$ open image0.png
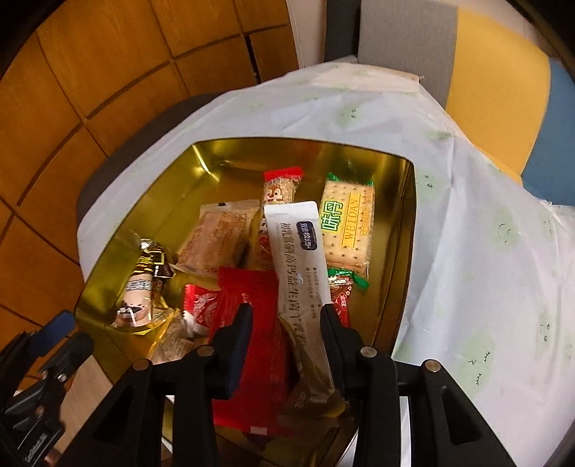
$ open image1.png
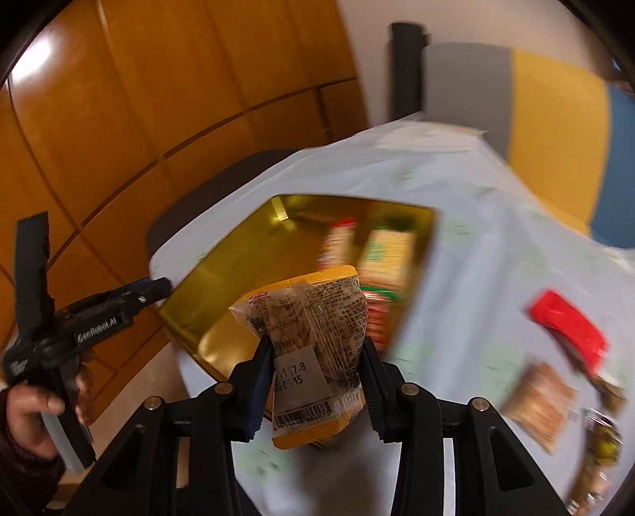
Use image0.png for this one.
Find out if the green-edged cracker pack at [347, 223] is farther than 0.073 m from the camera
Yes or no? yes
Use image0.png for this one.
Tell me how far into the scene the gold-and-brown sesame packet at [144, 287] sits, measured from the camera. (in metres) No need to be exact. 0.17 m
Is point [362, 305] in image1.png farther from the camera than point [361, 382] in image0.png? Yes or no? yes
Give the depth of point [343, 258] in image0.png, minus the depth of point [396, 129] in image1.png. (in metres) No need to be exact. -0.51 m
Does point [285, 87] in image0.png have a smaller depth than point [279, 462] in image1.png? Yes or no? no
